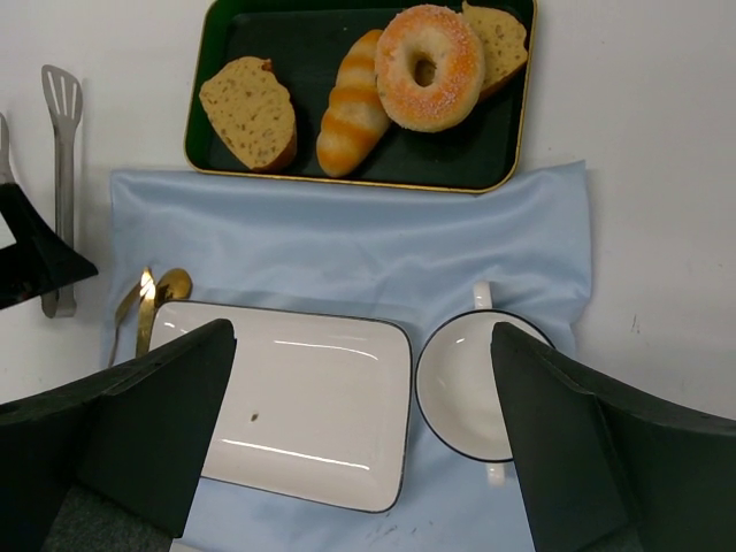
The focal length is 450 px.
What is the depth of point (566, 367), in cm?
10.1
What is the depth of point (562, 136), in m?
0.366
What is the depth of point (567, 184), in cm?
33.8
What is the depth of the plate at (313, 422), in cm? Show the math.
Real size: about 15.3 cm
Edge pixels: (268, 490), (286, 312)
Apparent size = sqrt((286 - 268)^2 + (490 - 312)^2) = 179 px
Distance from the camera = focal length * real size / apparent size = 450 * 15.3 / 179 = 38.5 cm
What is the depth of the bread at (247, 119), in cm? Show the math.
Real size: about 7.7 cm
Edge pixels: (220, 136), (289, 95)
Apparent size = sqrt((289 - 220)^2 + (136 - 95)^2) = 80 px
Distance from the camera = focal length * real size / apparent size = 450 * 7.7 / 80 = 43.3 cm
